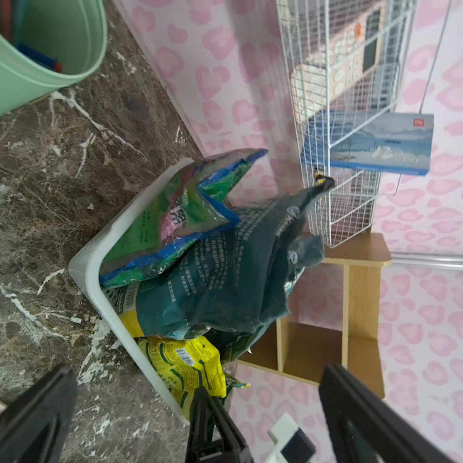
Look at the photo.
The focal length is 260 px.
Input: Give the distance from the end effector fingertips to the yellow-and-green fertilizer bag at x=187, y=365. (in millimeters) Roughly is fine.
Output: 282
Input: I want to know how far the white basket at x=97, y=298 is from the camera. (in millimeters) Roughly is fine.
Output: 262
Input: Gripper needs to go left or right to reach the white basket at x=97, y=298?
Output: left
